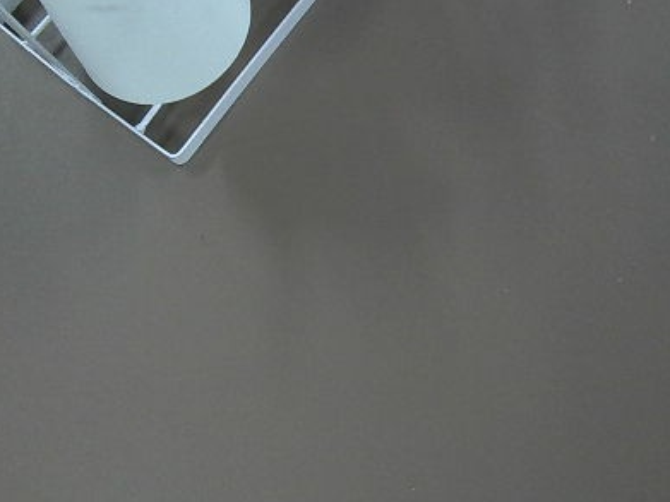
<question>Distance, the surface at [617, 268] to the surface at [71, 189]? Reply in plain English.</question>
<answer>Best guess: 0.278 meters.</answer>
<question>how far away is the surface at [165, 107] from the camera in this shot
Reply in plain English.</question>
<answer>The depth is 0.414 meters.</answer>
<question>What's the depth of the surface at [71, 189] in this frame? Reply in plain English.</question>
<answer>It's roughly 0.413 meters from the lens.</answer>
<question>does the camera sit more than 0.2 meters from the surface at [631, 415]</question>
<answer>Yes.</answer>
